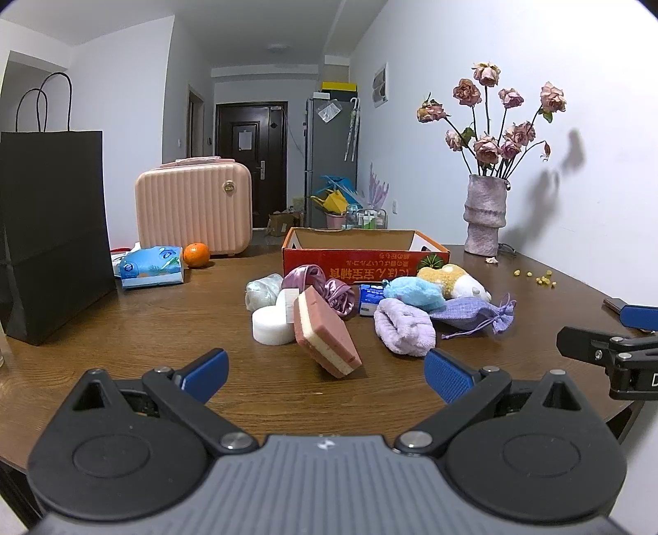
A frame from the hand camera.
In terms of depth, which comes first from the camera: the pink sponge at (x=327, y=333) or the surface at (x=414, y=318)? Answer: the pink sponge at (x=327, y=333)
Relative to the surface at (x=337, y=277), how far back does the surface at (x=271, y=158) sit? Answer: 4.16 m
what's the real distance the surface at (x=439, y=49) to the pink sponge at (x=327, y=333) Answer: 1.73 m
I'd like the distance from the camera to the surface at (x=404, y=143). Answer: 1.94 m
How far do you reckon the surface at (x=414, y=318) is from the surface at (x=260, y=179)? Answer: 4.90 m
What's the depth to the surface at (x=126, y=133)? Answer: 2.30 m
